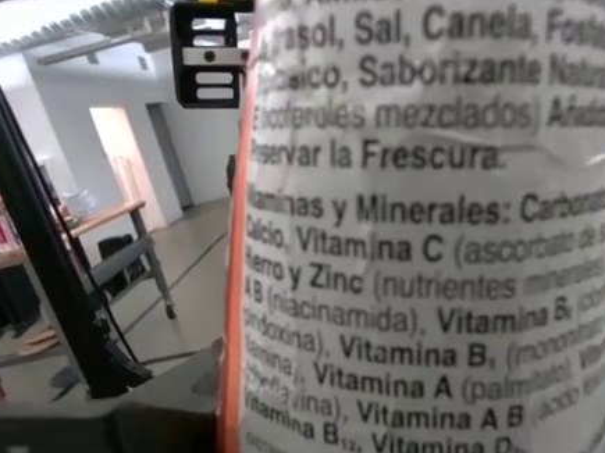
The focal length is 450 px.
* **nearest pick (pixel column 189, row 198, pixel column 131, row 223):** pixel column 131, row 223
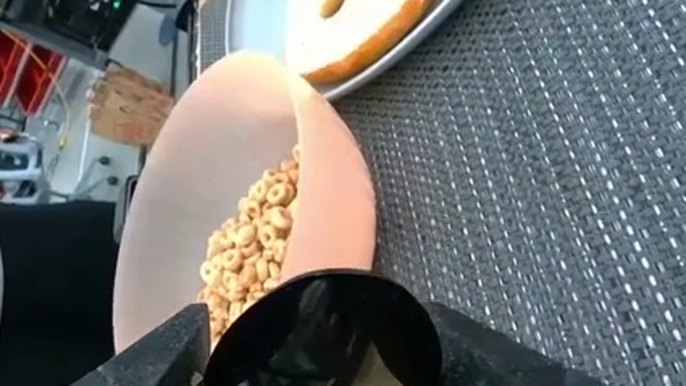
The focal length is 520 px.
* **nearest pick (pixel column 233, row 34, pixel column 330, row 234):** pixel column 330, row 234
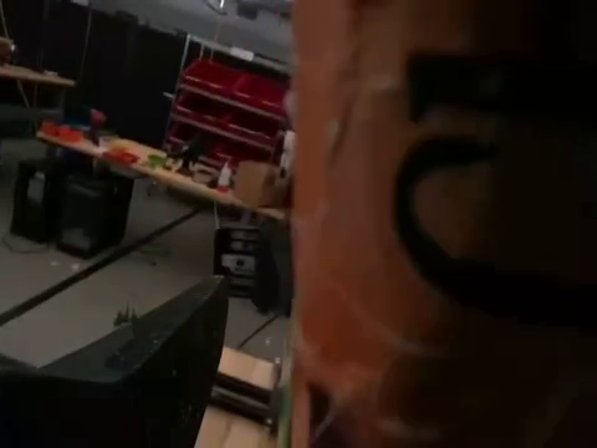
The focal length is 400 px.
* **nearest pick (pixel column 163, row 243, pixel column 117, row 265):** pixel column 117, row 265
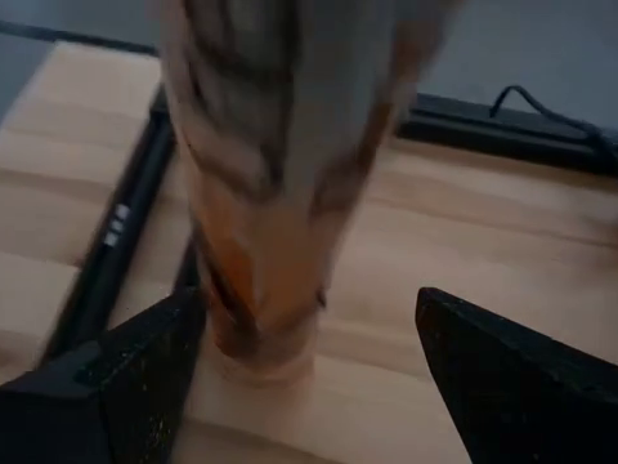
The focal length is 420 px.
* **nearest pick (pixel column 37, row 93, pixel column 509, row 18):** pixel column 37, row 93
